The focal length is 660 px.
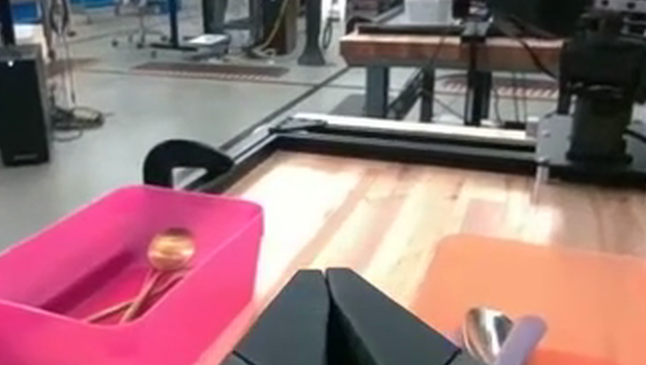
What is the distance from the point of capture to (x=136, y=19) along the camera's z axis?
5.895 m

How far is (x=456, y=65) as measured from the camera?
177.3 centimetres

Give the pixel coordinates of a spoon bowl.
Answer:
[489,331]

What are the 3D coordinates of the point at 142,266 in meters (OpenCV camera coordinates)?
(-0.144, 0.067, 0.512)

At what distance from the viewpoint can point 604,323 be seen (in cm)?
41.5

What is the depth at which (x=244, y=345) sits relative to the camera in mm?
75

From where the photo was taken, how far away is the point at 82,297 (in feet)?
1.521

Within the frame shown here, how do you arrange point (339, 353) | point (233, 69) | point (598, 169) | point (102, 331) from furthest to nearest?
1. point (233, 69)
2. point (598, 169)
3. point (102, 331)
4. point (339, 353)

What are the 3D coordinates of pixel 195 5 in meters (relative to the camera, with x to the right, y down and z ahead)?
(-1.199, -1.656, 6.066)

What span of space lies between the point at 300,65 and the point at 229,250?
5.247 metres

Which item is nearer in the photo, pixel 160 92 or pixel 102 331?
pixel 102 331

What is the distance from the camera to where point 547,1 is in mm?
535

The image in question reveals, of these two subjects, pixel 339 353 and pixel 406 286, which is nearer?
pixel 339 353

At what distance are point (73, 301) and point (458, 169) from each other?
461 millimetres

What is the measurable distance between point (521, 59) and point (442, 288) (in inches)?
57.30

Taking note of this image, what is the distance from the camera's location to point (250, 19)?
5759mm

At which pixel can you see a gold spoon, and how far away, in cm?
(165, 250), 48.9 cm

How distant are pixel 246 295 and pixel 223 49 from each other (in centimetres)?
558.0

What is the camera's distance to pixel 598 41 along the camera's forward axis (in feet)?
2.148
